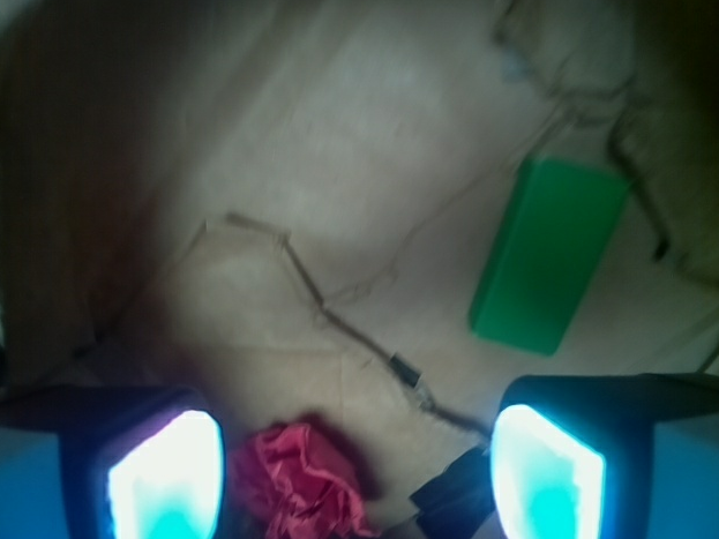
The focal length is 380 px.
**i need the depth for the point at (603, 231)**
120 mm

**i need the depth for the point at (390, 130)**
128 mm

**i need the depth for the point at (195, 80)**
129 mm

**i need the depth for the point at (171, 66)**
129 mm

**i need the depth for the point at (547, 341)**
133 mm

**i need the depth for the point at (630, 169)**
123 mm

